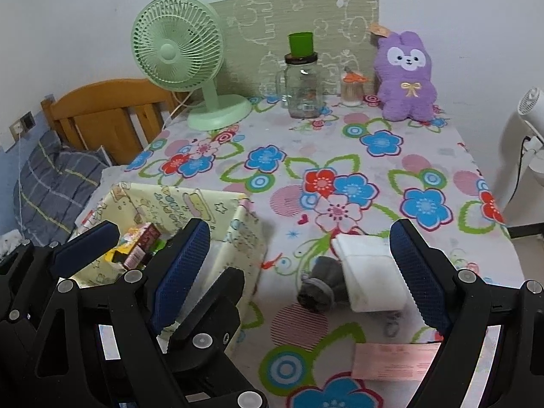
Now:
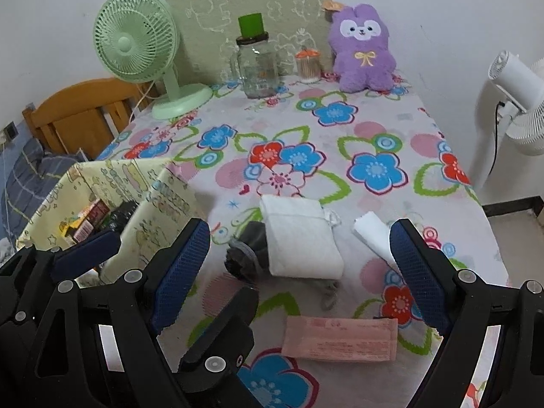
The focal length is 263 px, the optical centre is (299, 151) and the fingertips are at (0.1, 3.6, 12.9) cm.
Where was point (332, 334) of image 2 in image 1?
[396, 358]
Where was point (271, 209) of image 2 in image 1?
[349, 250]
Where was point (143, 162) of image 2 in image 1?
[209, 191]
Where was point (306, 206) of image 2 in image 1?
[376, 245]
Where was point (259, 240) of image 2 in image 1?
[333, 277]
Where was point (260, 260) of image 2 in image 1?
[336, 295]
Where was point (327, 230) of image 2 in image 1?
[392, 267]
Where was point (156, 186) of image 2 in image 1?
[235, 226]
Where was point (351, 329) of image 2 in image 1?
[412, 353]
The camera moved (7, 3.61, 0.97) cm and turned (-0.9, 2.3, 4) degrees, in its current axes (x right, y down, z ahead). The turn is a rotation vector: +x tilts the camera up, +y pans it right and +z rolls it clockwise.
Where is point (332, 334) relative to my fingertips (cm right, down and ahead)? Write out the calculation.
Same point in image 1: (396, 358)
Lens distortion: too large to triangulate
Depth by eye: about 17.2 cm
Right of the camera: about 2.6 cm
Down from the camera: about 14.6 cm
From the fingertips = (right, down, depth) - fingertips = (2.6, 14.6, 17.2) - (0.1, 3.6, 12.9) = (2.5, 11.0, 4.3) cm
Would the fingertips close on that exact spot? no
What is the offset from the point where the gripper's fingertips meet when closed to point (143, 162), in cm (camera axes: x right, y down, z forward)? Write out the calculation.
Same point in image 1: (209, 191)
Lens distortion: too large to triangulate
Depth by eye: about 25.2 cm
Right of the camera: about -17.0 cm
Down from the camera: about 1.1 cm
From the fingertips = (right, down, depth) - fingertips = (-17.0, 1.1, 25.2) - (0.1, 3.6, 12.9) = (-17.1, -2.5, 12.3) cm
Would the fingertips close on that exact spot? no
